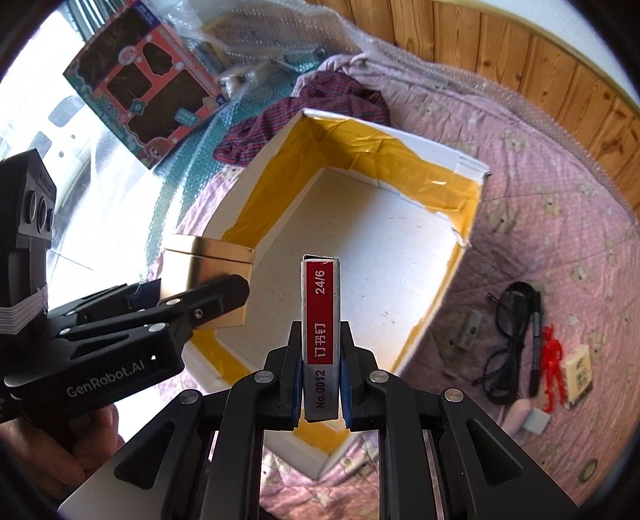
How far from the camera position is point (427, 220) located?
296 mm

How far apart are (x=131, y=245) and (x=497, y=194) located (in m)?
0.718

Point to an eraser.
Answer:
(537,421)

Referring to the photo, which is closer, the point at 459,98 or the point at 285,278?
the point at 285,278

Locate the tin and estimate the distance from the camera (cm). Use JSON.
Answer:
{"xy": [208, 272], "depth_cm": 12.2}

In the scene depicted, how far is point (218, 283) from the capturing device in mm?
121

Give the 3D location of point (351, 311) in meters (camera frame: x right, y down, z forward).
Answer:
(0.041, 0.055, 0.289)

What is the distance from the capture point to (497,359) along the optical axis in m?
0.222

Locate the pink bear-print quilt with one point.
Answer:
(560, 224)

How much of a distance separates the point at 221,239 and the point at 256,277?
3.49 inches

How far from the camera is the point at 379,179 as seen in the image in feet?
1.019

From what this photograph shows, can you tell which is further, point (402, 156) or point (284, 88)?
point (284, 88)

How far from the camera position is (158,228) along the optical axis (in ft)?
1.426

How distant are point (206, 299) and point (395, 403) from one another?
0.093 metres

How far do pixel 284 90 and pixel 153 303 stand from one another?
1.862 feet

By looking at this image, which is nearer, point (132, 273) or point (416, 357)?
point (416, 357)

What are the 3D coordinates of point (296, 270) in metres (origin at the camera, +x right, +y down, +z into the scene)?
(-0.027, 0.007, 0.323)

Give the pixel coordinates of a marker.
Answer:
(535, 344)

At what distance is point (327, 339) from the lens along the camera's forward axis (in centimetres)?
9.3

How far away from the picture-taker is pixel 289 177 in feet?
1.017

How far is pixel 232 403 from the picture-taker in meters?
0.063
